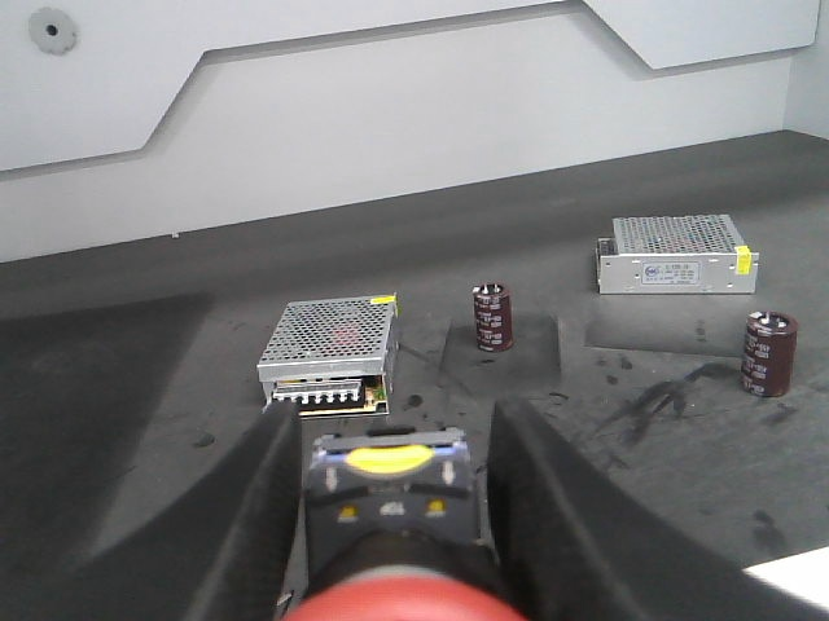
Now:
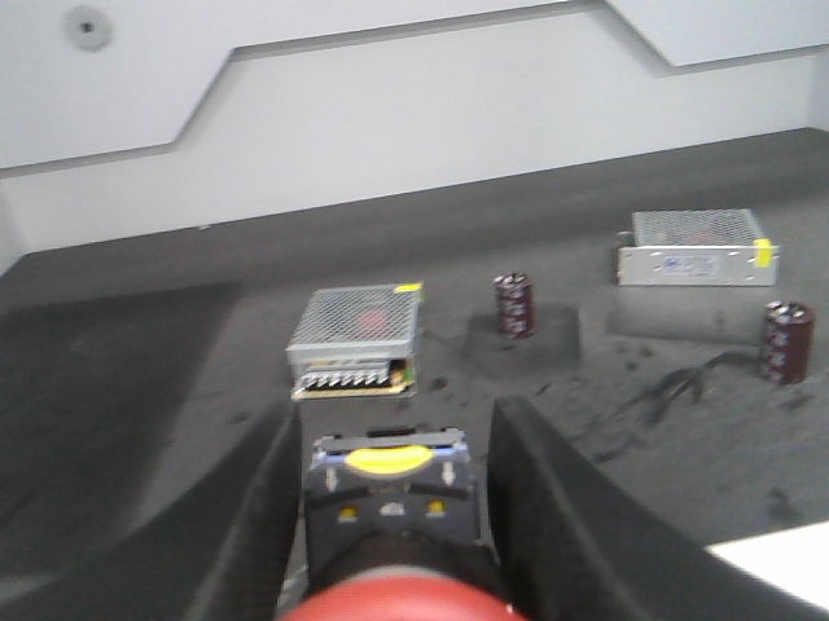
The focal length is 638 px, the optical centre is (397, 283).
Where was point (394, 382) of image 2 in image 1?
[367, 400]
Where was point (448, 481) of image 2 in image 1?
moved
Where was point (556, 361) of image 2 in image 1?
[535, 375]
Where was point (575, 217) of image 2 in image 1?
[555, 223]
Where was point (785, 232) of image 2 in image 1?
[766, 238]
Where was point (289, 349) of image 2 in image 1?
[260, 366]
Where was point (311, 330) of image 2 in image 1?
[283, 345]
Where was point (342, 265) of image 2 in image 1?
[317, 275]
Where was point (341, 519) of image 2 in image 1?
moved
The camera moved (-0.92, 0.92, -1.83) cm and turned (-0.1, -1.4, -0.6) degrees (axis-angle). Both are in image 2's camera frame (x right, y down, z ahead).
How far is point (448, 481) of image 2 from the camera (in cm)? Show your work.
Same point in image 1: it moved, so can't triangulate
Depth: about 10.8 cm
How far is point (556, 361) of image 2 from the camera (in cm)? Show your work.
Same point in image 1: (535, 375)
Lens distortion: small
Corrected for the turn = (535, 375) rotated by (0.1, 1.4, 0.6) degrees = (550, 376)
Parallax in y = 376 - 361 = 15 px
Pixels from centre = 376 - 283 = 93 px
Depth = (focal length * move down - pixels from centre * move ahead) / parallax = (638 * 0.92 - 93 * (-1.83)) / 15 = (586.96 - (-170.19)) / 15 = 757.15 / 15 = 50.5 cm
